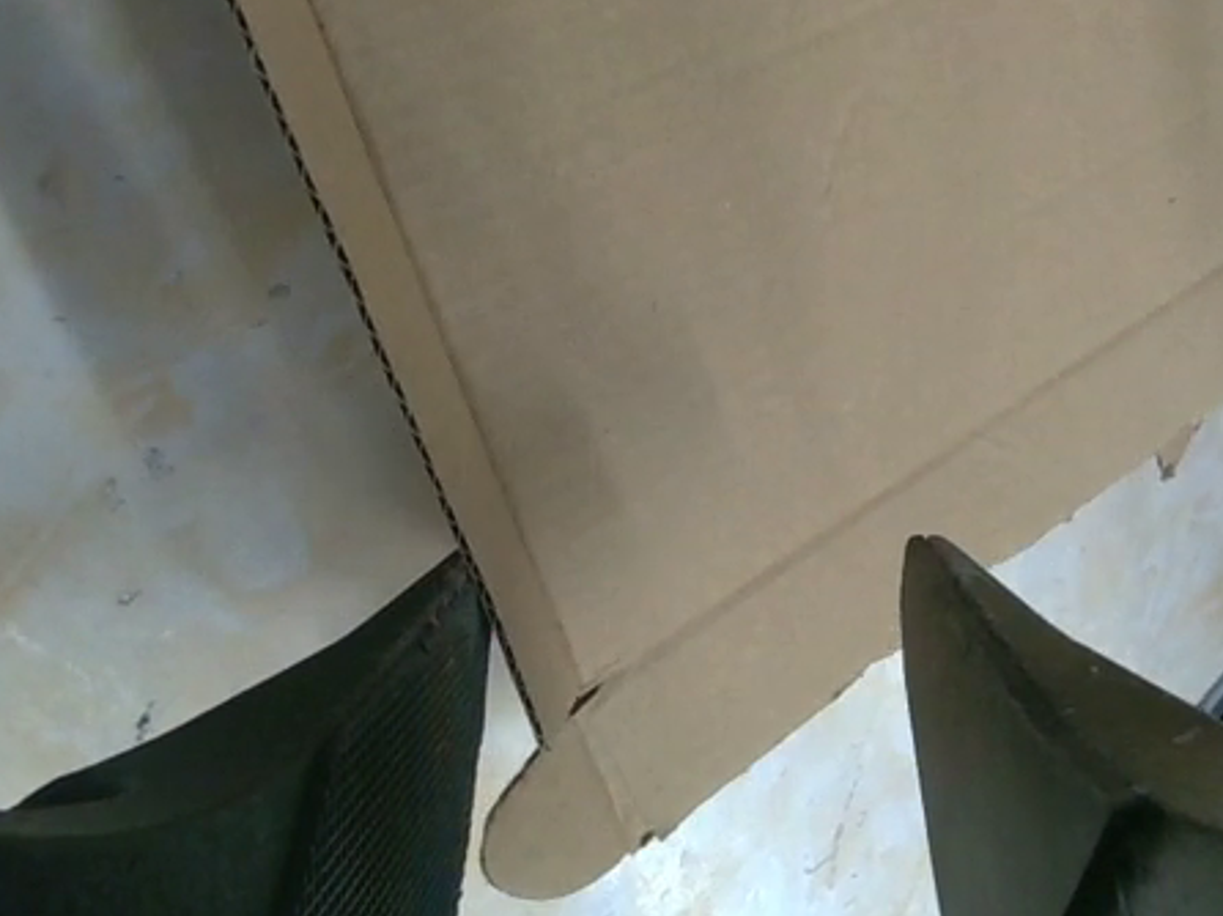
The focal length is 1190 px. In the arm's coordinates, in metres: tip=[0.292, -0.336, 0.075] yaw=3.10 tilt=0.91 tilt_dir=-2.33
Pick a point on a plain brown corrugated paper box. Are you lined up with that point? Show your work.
Plain brown corrugated paper box: pixel (867, 108)
Spot straight below the gripper: (498, 477)
Offset right in the image: about 0.066 m
Offset up in the image: about 0.057 m
Image right, in the arm's axes = (cos(yaw), sin(yaw)) = (cos(3.10), sin(3.10)) = (-0.999, 0.042)
Image up, in the arm's axes = (-sin(yaw), cos(yaw)) = (-0.042, -0.999)
Move = offset right * image right + offset up * image up = 0.066 * (-0.999, 0.042) + 0.057 * (-0.042, -0.999) = (-0.068, -0.054) m
New position = tip + move = (0.292, -0.336) + (-0.068, -0.054) = (0.224, -0.390) m
Length of the move = sqrt((-0.068)^2 + (-0.054)^2) = 0.087 m
Lined up (within 0.02 m)? 0.087 >= 0.02, so no
